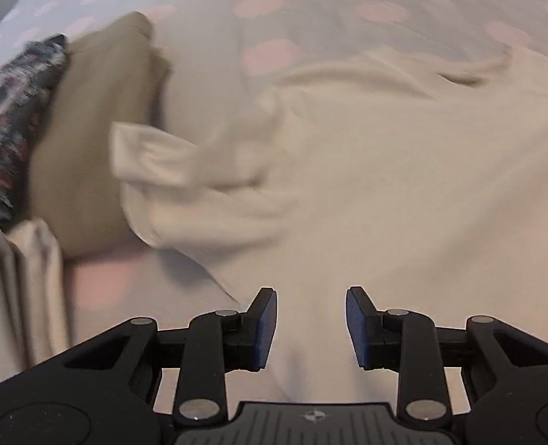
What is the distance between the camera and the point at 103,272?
0.293 metres

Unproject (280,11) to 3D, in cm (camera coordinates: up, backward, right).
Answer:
(29.7, -48.5, 0.4)

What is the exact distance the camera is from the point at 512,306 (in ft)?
0.755

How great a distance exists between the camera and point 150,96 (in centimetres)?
32.5

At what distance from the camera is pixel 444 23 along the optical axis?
436mm

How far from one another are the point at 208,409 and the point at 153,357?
3.3 cm

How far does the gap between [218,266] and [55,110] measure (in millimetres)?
231

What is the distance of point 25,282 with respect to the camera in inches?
9.56

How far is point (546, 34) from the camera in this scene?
425 millimetres

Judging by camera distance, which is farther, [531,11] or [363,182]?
[531,11]

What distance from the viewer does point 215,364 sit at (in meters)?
0.081

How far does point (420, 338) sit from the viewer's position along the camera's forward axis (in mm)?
88

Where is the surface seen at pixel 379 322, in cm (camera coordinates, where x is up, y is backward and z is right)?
(-2.9, -10.7, 3.0)

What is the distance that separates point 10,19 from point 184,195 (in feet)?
3.197

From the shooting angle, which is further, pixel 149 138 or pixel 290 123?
pixel 290 123

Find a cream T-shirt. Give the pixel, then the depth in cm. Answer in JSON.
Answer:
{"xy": [441, 180], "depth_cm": 29.5}

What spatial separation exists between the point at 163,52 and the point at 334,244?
0.363 metres

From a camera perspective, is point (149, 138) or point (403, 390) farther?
point (149, 138)
